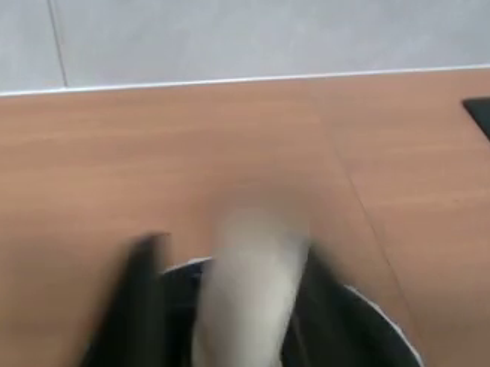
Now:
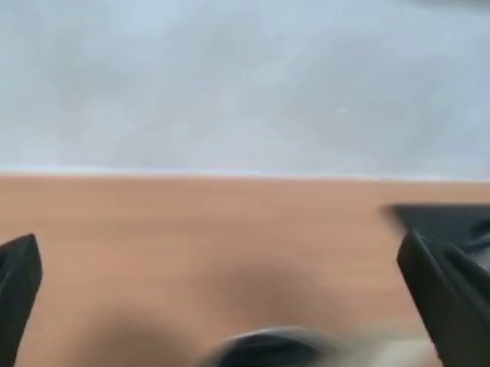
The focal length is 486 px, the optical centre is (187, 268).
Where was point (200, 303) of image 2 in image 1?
[209, 231]
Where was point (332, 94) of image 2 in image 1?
out of view
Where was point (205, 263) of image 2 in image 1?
[221, 183]
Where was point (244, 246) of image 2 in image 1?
[272, 162]
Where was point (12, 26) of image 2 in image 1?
out of view
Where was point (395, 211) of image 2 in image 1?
[479, 109]
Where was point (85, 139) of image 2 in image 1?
[81, 45]
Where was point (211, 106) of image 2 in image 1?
out of view
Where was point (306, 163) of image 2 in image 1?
[361, 56]
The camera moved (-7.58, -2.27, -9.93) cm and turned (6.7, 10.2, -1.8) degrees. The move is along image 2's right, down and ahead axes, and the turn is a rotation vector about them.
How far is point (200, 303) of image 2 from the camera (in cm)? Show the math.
Match in image 1: (209, 231)
Lens distortion: small
With the camera's turn undone = (209, 231) rotated by (-6.7, -10.2, 1.8) degrees = (122, 287)
Shift in x = 122 − 200 = -78 px
Pixels from centre = 122 − 187 = -65 px
Depth = (focal length × move right − pixels from centre × move ahead) ÷ shift = (486 × (-7.58) − (-65) × (-9.93)) ÷ (-78) = (-3683.88 − 645.45) ÷ (-78) = -4329.33 ÷ (-78) = 55.5 cm
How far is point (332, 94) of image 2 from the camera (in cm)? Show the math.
Match in image 1: out of view, so can't triangulate
Depth ≈ 68.3 cm
